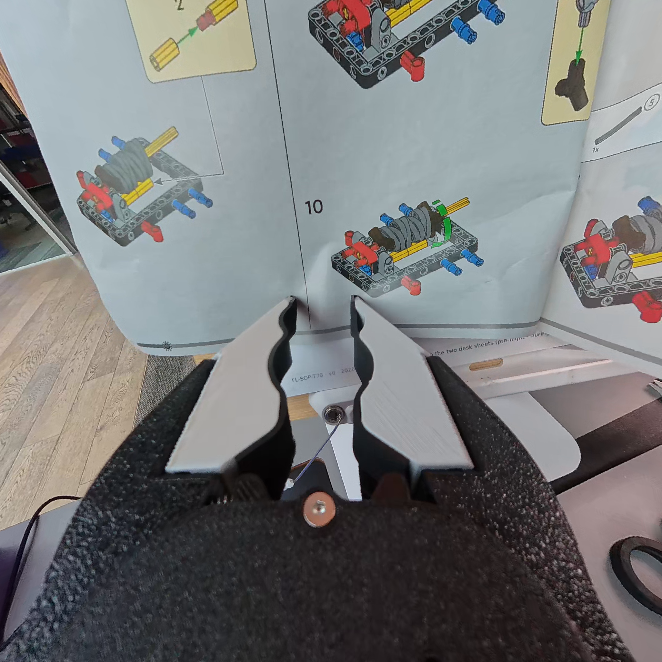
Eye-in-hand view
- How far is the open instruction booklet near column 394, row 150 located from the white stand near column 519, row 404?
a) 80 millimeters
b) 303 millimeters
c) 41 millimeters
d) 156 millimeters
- b
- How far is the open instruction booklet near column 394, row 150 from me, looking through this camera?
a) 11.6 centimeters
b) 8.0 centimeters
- a
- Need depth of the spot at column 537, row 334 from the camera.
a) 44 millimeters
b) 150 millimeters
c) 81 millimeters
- b
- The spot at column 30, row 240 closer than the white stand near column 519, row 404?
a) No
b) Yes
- a
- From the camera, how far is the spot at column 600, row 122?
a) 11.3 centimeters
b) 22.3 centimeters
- a
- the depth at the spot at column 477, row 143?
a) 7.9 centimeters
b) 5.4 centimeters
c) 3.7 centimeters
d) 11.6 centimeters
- d
